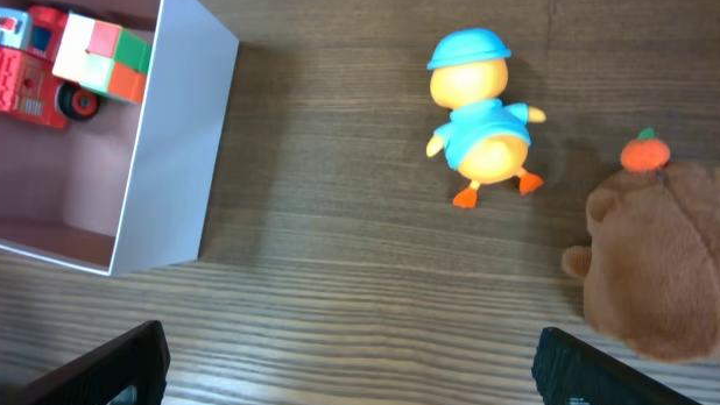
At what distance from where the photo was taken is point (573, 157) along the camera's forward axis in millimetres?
268

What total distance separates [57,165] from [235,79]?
19.0 centimetres

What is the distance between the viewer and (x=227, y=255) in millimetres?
311

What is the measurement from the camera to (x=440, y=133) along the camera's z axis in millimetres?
254

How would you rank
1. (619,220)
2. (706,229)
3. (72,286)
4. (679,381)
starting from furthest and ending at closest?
(72,286) > (679,381) > (619,220) > (706,229)

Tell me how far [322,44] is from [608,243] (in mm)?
246

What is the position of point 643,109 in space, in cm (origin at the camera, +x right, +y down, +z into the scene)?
(19.7, -6.4, 26.1)

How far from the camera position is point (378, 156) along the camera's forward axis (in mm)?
292

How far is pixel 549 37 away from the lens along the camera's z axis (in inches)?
10.79

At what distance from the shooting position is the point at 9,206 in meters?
0.333

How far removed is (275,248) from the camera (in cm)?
30.4

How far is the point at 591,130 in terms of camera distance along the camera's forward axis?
26.7 cm

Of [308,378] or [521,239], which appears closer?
[521,239]

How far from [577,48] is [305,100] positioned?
0.205 m

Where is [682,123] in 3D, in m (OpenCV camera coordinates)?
(0.220, -0.054, 0.257)

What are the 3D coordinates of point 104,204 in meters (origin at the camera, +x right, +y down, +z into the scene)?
(-0.228, 0.002, 0.333)

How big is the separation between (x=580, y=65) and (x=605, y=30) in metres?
0.029

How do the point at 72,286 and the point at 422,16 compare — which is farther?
the point at 72,286

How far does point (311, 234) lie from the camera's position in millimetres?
299

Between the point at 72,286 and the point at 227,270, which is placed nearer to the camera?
the point at 227,270

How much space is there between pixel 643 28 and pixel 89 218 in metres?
0.469

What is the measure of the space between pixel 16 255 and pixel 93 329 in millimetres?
107

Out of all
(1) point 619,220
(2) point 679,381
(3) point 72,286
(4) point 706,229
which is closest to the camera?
(4) point 706,229
